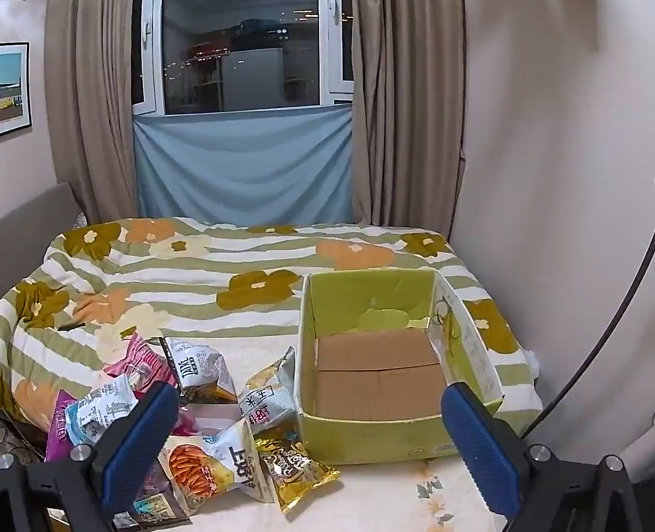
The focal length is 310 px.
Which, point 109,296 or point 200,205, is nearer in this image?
point 109,296

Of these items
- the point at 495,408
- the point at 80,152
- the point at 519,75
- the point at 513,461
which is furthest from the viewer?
the point at 80,152

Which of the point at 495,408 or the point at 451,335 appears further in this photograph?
the point at 451,335

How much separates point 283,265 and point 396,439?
89.0 cm

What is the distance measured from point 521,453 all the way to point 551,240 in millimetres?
1065

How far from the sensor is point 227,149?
1511 millimetres

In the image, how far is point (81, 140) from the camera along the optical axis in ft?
3.875

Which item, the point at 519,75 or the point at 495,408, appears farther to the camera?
the point at 519,75

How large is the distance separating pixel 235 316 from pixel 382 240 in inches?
29.31

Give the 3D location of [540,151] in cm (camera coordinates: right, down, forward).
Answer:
(74.2, -41.7, 85.4)

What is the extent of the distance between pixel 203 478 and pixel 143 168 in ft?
5.564

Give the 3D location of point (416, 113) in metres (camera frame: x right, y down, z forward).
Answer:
(0.450, -0.773, 1.399)

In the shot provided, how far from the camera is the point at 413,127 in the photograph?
1443 mm

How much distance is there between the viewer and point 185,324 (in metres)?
0.849

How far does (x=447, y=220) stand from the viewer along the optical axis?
1.663 m

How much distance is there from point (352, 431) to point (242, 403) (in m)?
0.160

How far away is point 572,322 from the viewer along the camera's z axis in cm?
73.5

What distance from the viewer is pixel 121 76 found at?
1.098 m

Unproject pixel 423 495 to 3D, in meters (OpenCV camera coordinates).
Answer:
(0.124, 0.274, 0.293)

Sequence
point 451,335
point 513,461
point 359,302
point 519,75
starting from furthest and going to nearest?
point 519,75 > point 359,302 > point 451,335 > point 513,461

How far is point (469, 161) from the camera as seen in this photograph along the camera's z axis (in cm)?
140.2

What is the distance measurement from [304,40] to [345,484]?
1.722 metres

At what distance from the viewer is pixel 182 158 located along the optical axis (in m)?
1.484
